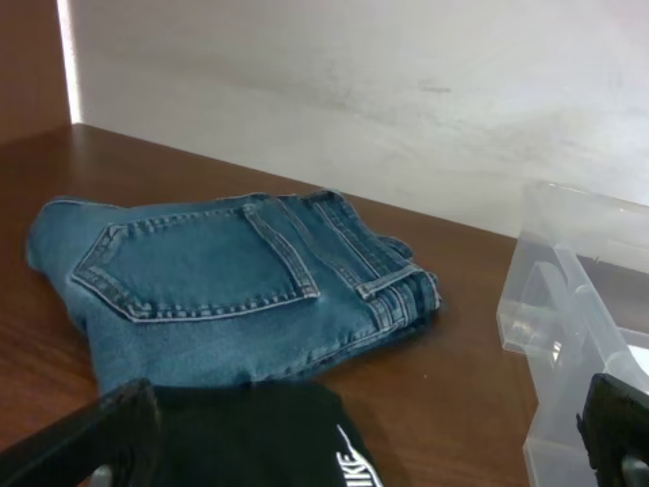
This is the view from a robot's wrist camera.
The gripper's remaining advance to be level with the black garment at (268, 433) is 10.3 cm.
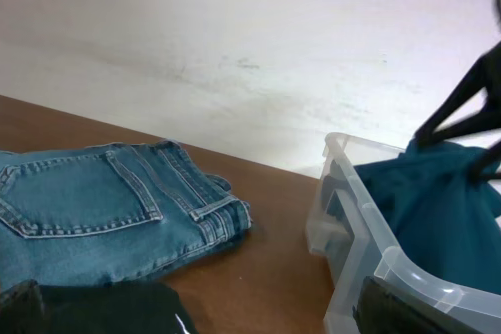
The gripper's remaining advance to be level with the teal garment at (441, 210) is 17.8 cm.
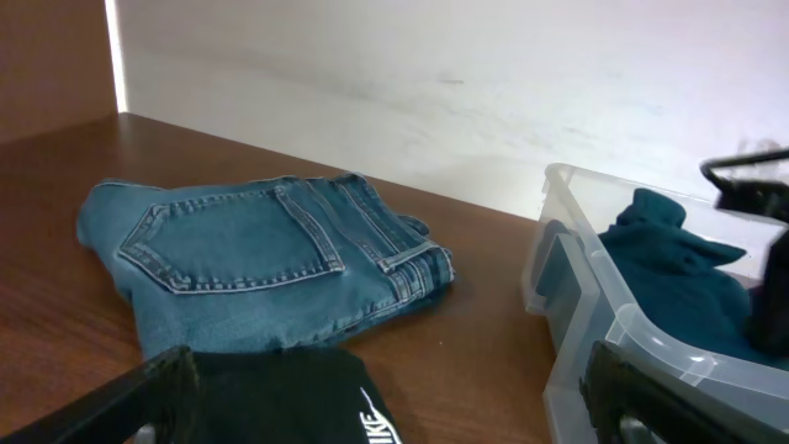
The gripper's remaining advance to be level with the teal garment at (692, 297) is 18.3 cm.
